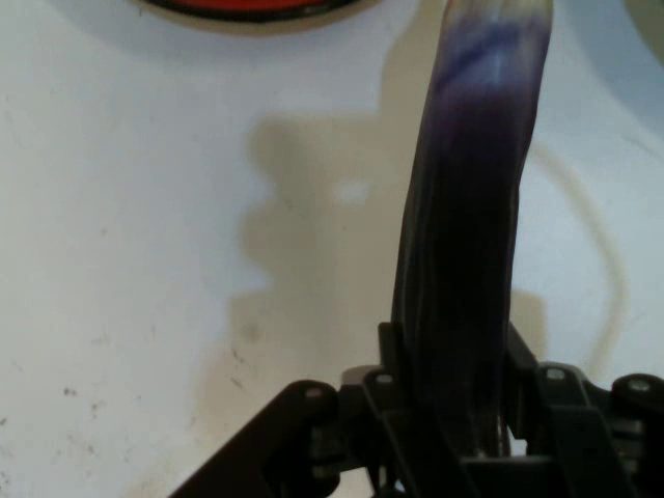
- the point at column 102, row 358 camera range: 30.9 cm.
- the point at column 296, row 182 camera range: 29.2 cm.
- the point at column 368, row 102 camera range: 28.7 cm.
- the point at column 229, row 181 camera range: 29.7 cm.
- the point at column 271, row 304 camera range: 29.7 cm.
- the point at column 39, row 424 camera range: 31.5 cm.
